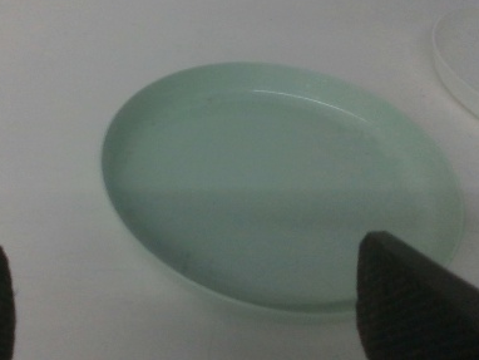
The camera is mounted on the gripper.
width of the mint green bowl in scene - 18 cm
estimated depth of the mint green bowl - 32 cm
